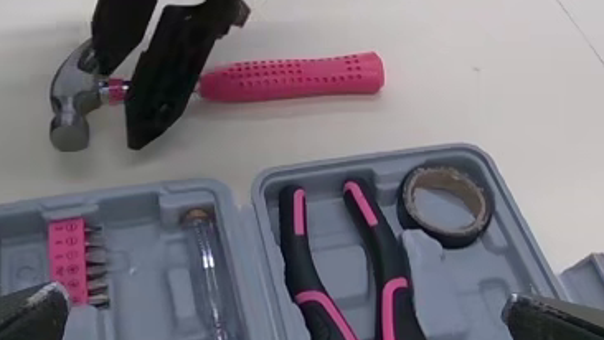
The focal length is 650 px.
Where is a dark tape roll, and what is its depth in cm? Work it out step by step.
Location: (451, 180)
Edges: (401, 184), (488, 225)
Apparent size = √((488 − 401)² + (225 − 184)²) = 96 px
Actual size ≈ 4.3 cm
Distance from the camera = focal length × actual size / apparent size = 650 × 4.3 / 96 = 29.1 cm
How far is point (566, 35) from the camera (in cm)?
38.8
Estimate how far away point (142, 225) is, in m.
0.30
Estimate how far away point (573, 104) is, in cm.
35.5
